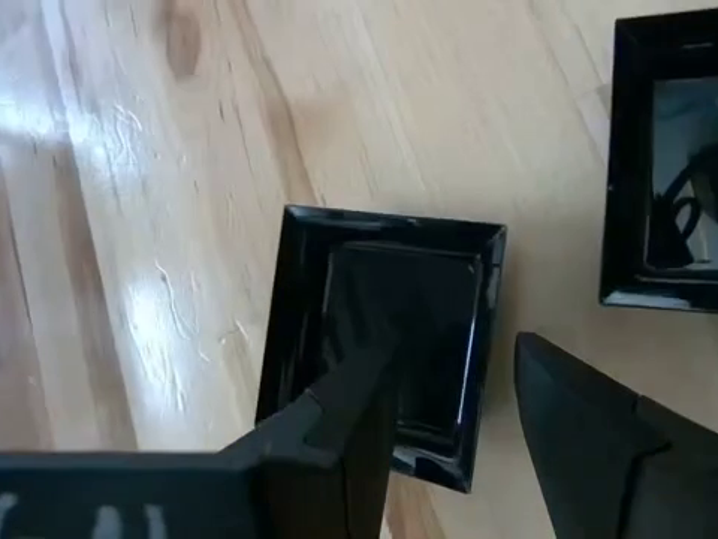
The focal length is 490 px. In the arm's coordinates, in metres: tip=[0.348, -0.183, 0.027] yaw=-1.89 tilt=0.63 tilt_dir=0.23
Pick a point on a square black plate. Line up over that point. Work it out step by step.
Square black plate: at (397, 274)
Where the gripper would land: (473, 358)
Gap right in the picture ≈ -0.022 m
Gap up in the picture ≈ 0.022 m
Picture right, in the arm's axes = (cos(yaw), sin(yaw)) = (cos(-1.89), sin(-1.89)) = (-0.314, -0.949)
Picture up, in the arm's axes = (-sin(yaw), cos(yaw)) = (0.949, -0.314)
Move = gap right × picture right + gap up × picture up = -0.022 × (-0.314, -0.949) + 0.022 × (0.949, -0.314) = (0.028, 0.014) m
Goal = tip + move = (0.348, -0.183) + (0.028, 0.014) = (0.376, -0.169) m
Distance to move = √(0.028² + 0.014²) = 0.031 m
Lined up to begin with (within 0.02 m)? 0.031 ≥ 0.02, so no
